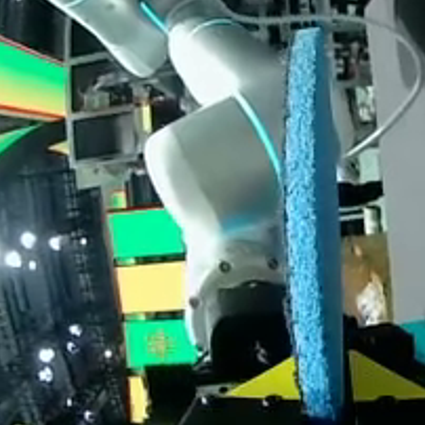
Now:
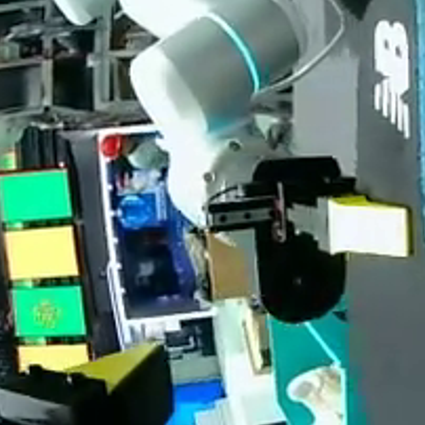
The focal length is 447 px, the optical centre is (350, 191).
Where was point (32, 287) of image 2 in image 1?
[145, 320]
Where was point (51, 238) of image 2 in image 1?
[164, 273]
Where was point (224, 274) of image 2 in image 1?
hidden
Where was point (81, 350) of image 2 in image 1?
hidden
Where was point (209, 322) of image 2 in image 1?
hidden
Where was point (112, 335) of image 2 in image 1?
hidden
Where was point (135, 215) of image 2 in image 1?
hidden
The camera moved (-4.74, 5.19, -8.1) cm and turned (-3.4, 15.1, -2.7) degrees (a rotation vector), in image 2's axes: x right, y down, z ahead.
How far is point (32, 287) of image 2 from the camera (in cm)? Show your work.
In image 1: (145, 320)
Lens distortion: too large to triangulate
Estimated depth: about 550.8 cm
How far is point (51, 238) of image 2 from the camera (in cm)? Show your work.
In image 1: (164, 273)
Lens distortion: too large to triangulate
Estimated depth: about 561.0 cm
